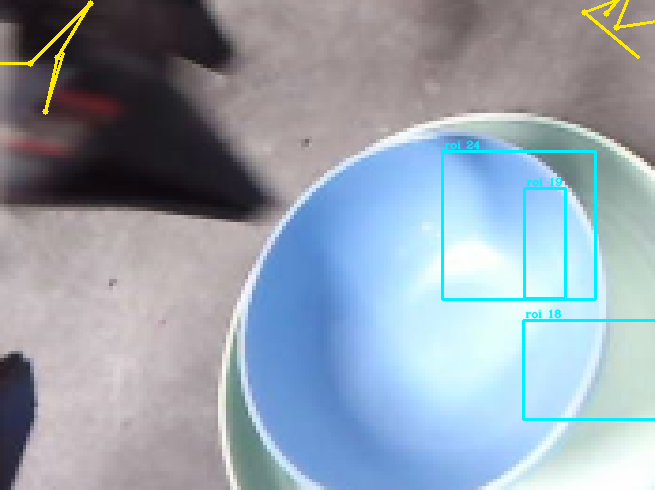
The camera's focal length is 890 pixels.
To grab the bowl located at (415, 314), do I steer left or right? Right.
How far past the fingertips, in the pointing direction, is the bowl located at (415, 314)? 21.5 centimetres.
